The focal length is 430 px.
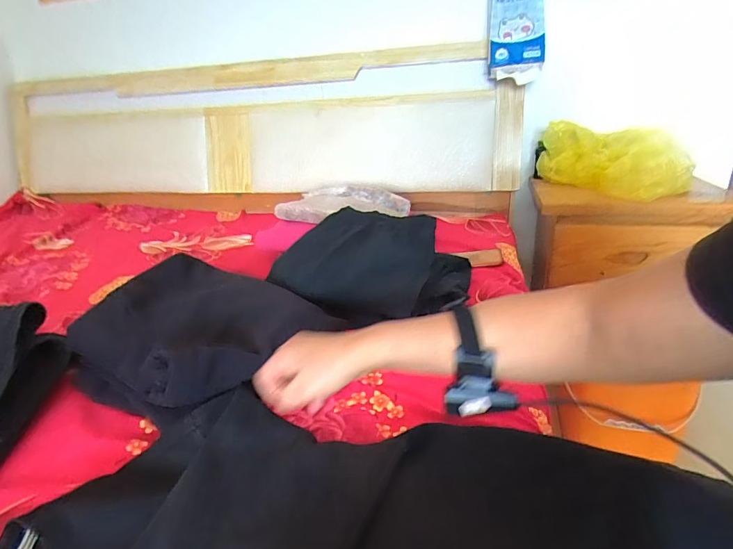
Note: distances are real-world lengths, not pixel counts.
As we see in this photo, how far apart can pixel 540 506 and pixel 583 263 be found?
30.16 inches

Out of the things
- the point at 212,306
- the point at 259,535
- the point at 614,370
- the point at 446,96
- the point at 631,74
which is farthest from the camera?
the point at 631,74

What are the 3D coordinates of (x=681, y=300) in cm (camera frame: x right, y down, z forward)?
(21.2, 1.8, 28.9)

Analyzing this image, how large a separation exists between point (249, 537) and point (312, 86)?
4.056 feet

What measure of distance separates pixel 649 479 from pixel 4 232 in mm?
1691

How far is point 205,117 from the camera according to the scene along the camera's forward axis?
52.57 inches

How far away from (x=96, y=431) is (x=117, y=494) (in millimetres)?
143

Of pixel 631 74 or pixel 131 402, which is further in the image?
pixel 631 74

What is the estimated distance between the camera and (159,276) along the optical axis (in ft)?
2.363

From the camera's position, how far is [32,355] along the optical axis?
0.579 m

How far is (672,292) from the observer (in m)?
0.294

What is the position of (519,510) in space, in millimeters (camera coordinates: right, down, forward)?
(127, 195, 354)

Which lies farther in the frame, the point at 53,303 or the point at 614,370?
the point at 53,303

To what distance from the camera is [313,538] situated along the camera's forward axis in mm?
390

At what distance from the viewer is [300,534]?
1.296 feet

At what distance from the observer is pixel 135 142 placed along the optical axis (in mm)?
1523

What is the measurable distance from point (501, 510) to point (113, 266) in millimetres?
1099

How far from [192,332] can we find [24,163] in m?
1.525

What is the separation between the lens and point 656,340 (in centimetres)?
30.2

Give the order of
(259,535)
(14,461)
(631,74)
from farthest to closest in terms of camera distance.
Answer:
(631,74) > (14,461) > (259,535)

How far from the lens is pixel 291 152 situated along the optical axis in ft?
4.354

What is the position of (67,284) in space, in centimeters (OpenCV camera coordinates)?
(-70.6, 2.4, 101.2)

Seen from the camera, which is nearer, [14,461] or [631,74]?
[14,461]
